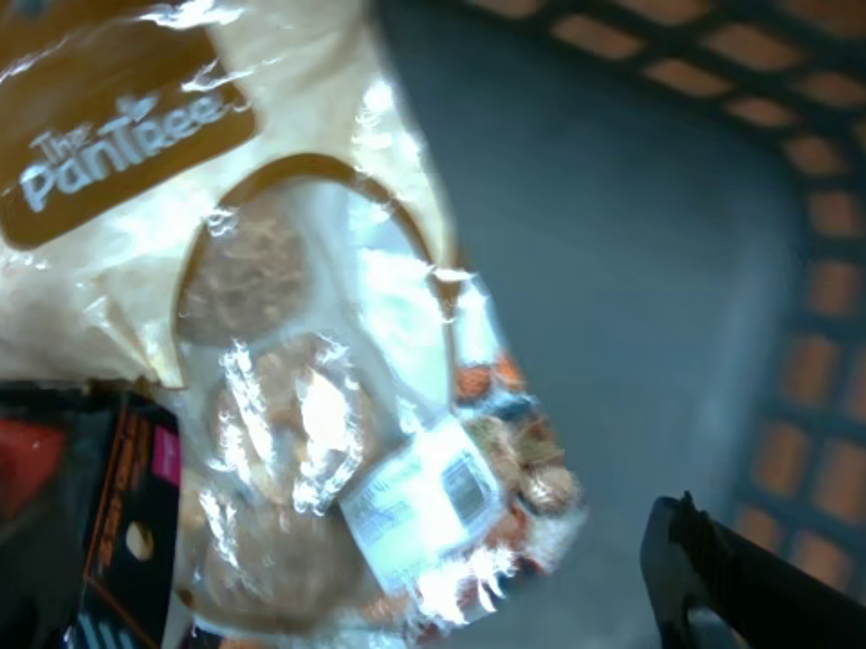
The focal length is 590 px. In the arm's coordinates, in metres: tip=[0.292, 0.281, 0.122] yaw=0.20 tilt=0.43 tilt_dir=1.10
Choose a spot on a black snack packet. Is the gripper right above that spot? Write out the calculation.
Black snack packet: pixel (4, 487)
Going straight down, the gripper lands at: (287, 413)
Error right in the picture ~ -0.073 m
Error up in the picture ~ -0.016 m
Picture right, in the arm's axes = (cos(yaw), sin(yaw)) = (cos(0.20), sin(0.20)) = (0.980, 0.199)
Picture up, in the arm's axes = (-sin(yaw), cos(yaw)) = (-0.199, 0.980)
Move = error right * picture right + error up * picture up = -0.073 * (0.980, 0.199) + (-0.016) * (-0.199, 0.980) = (-0.068, -0.030) m
Goal = tip + move = (0.292, 0.281) + (-0.068, -0.030) = (0.224, 0.251) m
Distance to move = sqrt((-0.068)**2 + (-0.030)**2) = 0.074 m
Lined up (within 0.02 m)? 0.074 >= 0.02, so no
